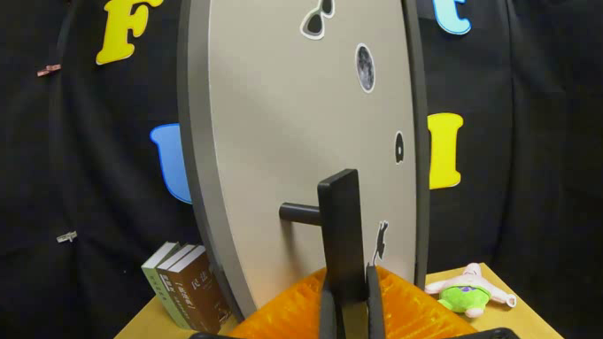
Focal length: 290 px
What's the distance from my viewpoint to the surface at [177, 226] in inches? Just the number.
34
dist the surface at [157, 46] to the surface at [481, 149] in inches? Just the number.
49
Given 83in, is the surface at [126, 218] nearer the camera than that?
yes
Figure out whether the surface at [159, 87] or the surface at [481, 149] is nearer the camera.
surface at [159, 87]
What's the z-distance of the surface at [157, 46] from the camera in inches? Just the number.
29
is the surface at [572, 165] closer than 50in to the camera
yes
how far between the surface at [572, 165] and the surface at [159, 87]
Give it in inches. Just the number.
54
